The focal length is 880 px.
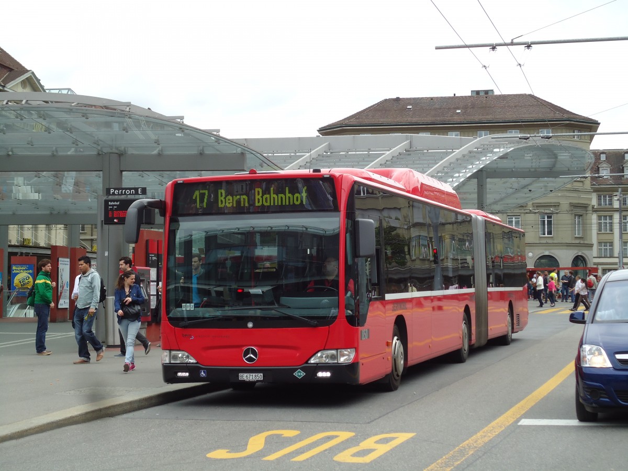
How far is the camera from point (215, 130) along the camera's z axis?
62.8 ft

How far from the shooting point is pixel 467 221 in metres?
17.3

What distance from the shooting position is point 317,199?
411 inches

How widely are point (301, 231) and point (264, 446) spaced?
3.20 metres

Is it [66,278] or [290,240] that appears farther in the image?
[66,278]

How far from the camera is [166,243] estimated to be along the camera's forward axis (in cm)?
1086

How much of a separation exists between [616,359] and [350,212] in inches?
138

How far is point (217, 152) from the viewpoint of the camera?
19.0m

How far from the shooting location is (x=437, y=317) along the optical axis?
14180 millimetres

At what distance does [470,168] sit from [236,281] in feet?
78.5

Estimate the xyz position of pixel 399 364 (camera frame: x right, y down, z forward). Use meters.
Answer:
(1.17, 1.76, 12.00)

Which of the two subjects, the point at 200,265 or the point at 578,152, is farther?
the point at 578,152

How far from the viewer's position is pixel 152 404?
421 inches

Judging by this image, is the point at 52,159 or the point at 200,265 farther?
the point at 52,159

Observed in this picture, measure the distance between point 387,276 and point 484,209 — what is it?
30.6 meters

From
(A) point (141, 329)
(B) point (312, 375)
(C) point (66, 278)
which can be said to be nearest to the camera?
(B) point (312, 375)

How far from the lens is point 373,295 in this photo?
426 inches

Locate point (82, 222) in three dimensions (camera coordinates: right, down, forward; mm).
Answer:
(-8867, -512, 33719)

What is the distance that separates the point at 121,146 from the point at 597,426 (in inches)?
510

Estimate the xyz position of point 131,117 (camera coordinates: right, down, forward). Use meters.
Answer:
(-3.40, -2.20, 16.36)

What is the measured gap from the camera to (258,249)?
1029cm

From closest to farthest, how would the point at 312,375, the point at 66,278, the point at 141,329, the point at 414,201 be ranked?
the point at 312,375 < the point at 414,201 < the point at 141,329 < the point at 66,278

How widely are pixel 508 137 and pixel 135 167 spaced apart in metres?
17.5
